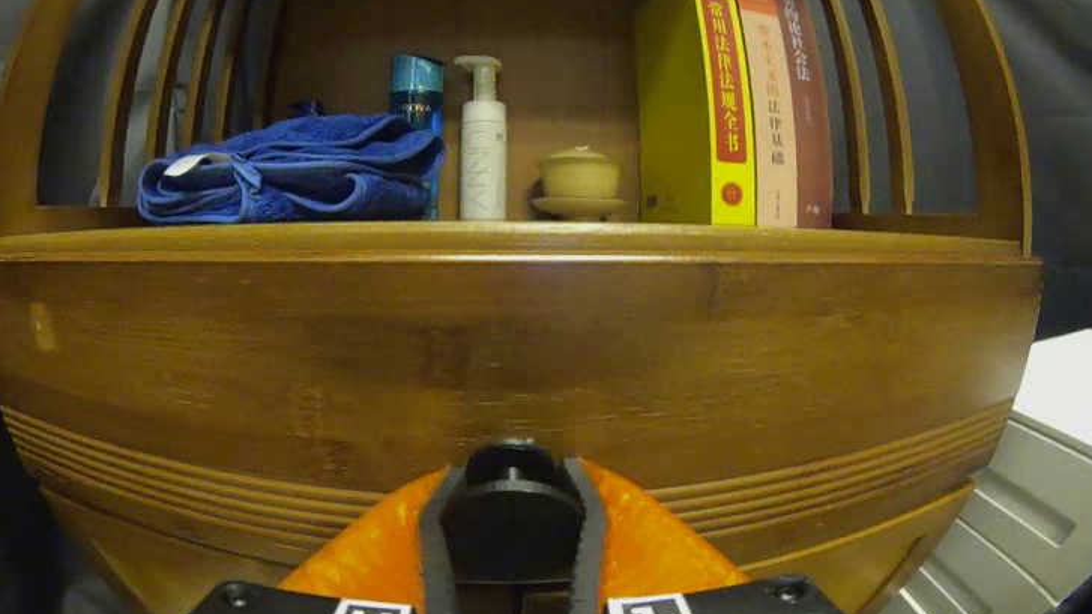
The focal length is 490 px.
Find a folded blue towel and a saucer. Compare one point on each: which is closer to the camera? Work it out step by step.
Folded blue towel: at (293, 171), depth ≈ 24.1 cm
Saucer: at (580, 206), depth ≈ 44.4 cm
Depths: 24.1 < 44.4
Closer to the camera: folded blue towel
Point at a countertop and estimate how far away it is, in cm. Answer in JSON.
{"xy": [503, 239], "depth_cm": 13.7}
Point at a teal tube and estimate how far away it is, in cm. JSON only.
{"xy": [416, 93], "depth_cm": 43.4}
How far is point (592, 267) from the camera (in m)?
0.137
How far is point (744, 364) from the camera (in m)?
0.143
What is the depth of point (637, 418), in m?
0.144
